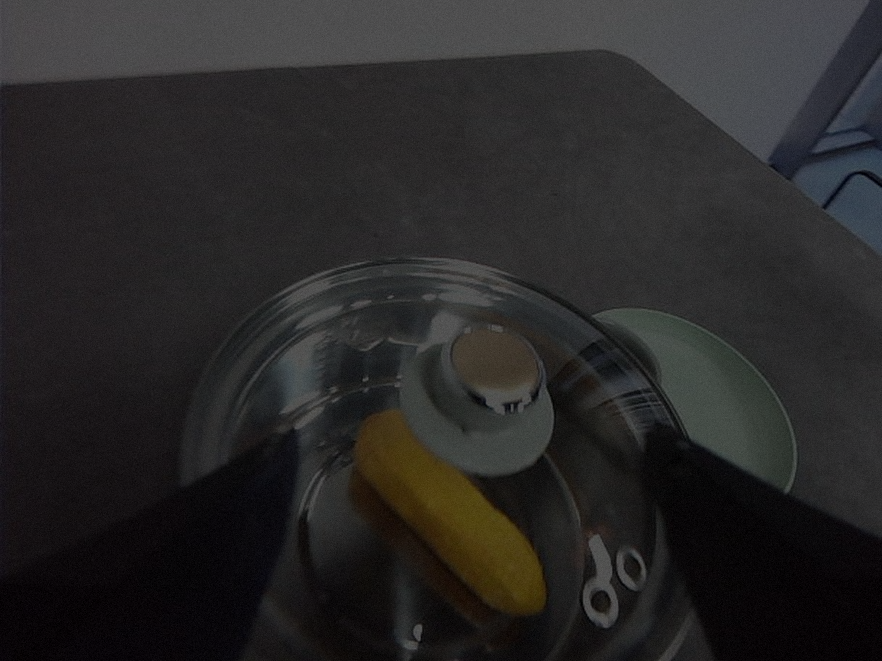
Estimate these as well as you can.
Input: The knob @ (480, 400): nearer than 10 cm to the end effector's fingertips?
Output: no
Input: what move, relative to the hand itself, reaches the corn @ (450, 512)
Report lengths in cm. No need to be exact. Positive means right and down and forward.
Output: [-1, +13, +15]
